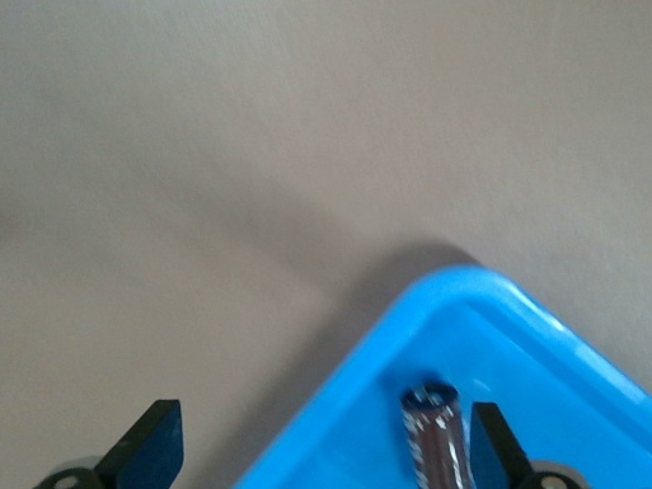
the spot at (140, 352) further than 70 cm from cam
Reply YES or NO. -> NO
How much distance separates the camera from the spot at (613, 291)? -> 24.5 cm
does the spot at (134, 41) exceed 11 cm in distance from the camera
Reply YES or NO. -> YES
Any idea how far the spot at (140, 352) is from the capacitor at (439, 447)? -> 16.2 cm
